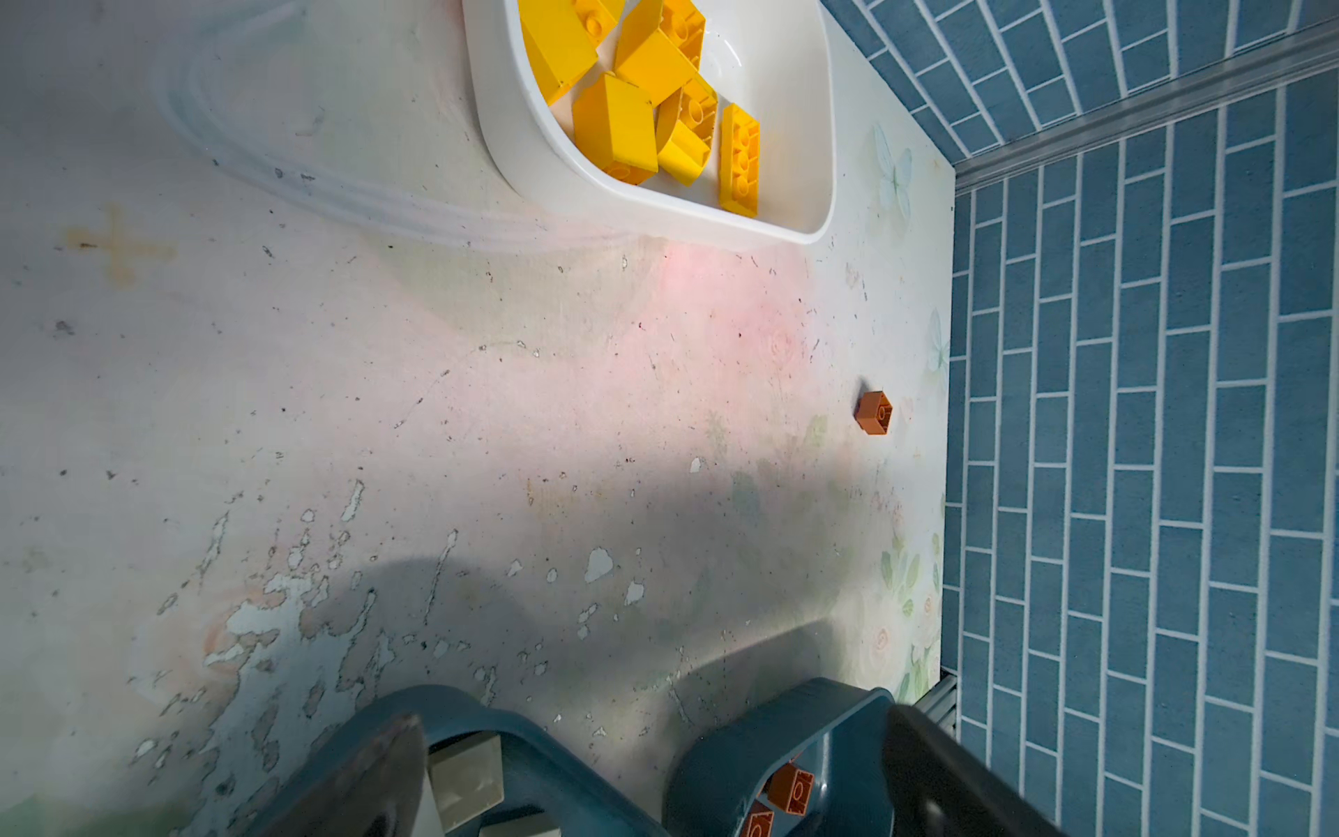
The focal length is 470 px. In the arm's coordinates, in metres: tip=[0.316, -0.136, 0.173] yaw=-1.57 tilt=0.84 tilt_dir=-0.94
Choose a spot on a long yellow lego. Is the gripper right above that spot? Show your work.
Long yellow lego: pixel (657, 56)
Going straight down, the gripper lands at: (406, 574)
Offset right in the image ≈ 0.118 m
Offset up in the image ≈ 0.257 m
Image right, in the arm's axes = (cos(yaw), sin(yaw)) = (cos(-1.57), sin(-1.57)) = (0.001, -1.000)
Image up, in the arm's axes = (-sin(yaw), cos(yaw)) = (1.000, 0.001)
Move = offset right × image right + offset up × image up = 0.118 × (0.001, -1.000) + 0.257 × (1.000, 0.001) = (0.257, -0.118) m
Target = tip + move = (0.316, -0.136) + (0.257, -0.118) = (0.573, -0.254) m
Distance to move = √(0.257² + (-0.118)²) = 0.283 m
Lined up (within 0.02 m)? 0.283 ≥ 0.02, so no
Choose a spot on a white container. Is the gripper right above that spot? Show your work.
White container: pixel (764, 50)
Going straight down, the gripper lands at: (406, 574)
Offset right in the image ≈ 0.228 m
Offset up in the image ≈ 0.321 m
Image right, in the arm's axes = (cos(yaw), sin(yaw)) = (cos(-1.57), sin(-1.57)) = (0.001, -1.000)
Image up, in the arm's axes = (-sin(yaw), cos(yaw)) = (1.000, 0.001)
Move = offset right × image right + offset up × image up = 0.228 × (0.001, -1.000) + 0.321 × (1.000, 0.001) = (0.321, -0.228) m
Target = tip + move = (0.316, -0.136) + (0.321, -0.228) = (0.637, -0.364) m
Distance to move = √(0.321² + (-0.228)²) = 0.394 m
Lined up (within 0.02 m)? 0.394 ≥ 0.02, so no
